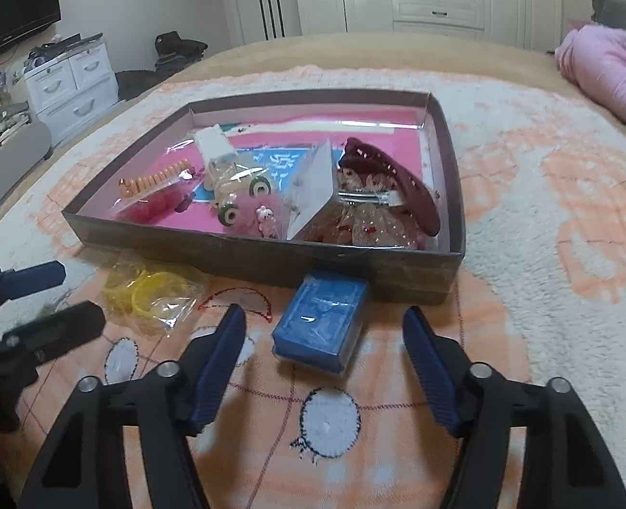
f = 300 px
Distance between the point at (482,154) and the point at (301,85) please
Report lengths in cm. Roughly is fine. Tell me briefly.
distance from the point at (482,154) to the point at (301,85) is roughly 32 cm

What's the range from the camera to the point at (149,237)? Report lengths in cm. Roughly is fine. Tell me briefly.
The distance between the lens and the point at (149,237) is 16 cm.

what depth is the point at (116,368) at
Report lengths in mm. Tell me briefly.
From where the picture was taken, the point at (116,368) is about 128 mm away.

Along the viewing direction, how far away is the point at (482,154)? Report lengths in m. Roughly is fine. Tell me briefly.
The camera is separated from the point at (482,154) by 0.22 m.

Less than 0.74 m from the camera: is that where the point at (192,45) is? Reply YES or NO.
NO

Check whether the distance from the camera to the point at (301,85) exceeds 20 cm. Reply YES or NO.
YES

